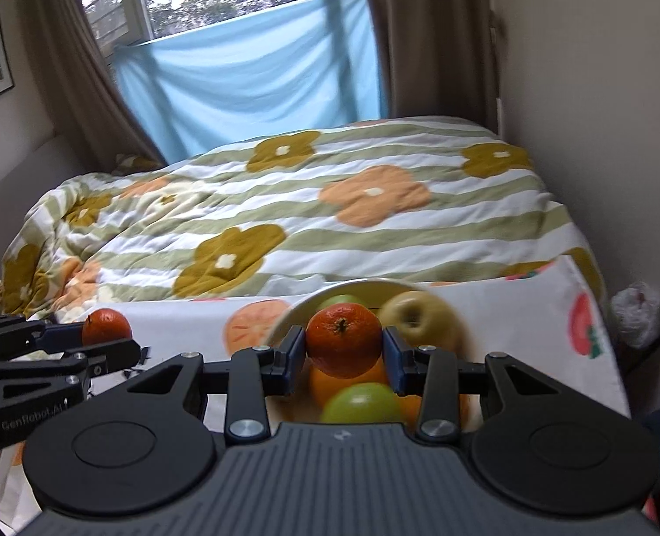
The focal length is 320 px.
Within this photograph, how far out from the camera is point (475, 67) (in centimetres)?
107.4

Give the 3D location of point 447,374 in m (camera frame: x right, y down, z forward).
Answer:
(0.032, 0.029, 0.081)

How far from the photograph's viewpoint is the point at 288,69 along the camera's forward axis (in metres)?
1.289

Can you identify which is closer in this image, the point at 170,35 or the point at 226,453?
the point at 226,453

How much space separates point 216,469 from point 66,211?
139.3 centimetres

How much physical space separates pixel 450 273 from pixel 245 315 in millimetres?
389

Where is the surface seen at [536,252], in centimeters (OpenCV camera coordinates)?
(41.9, -2.9, 56.7)

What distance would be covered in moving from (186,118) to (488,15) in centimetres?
147.6

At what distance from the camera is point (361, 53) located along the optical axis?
1.241m

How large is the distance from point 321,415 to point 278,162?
96.5 centimetres

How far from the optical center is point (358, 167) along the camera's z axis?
3.078 ft

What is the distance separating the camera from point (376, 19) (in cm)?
104.3

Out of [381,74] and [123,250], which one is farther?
[381,74]

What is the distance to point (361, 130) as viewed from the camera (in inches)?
43.17

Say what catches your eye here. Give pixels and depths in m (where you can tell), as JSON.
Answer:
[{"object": "blue sheet", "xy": [249, 84], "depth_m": 1.328}, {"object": "white bag", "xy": [639, 311]}, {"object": "bowl", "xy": [293, 316], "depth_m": 0.314}]

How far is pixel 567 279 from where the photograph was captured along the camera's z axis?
280mm

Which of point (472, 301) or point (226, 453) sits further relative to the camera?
point (472, 301)

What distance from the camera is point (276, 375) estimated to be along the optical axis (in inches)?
3.93
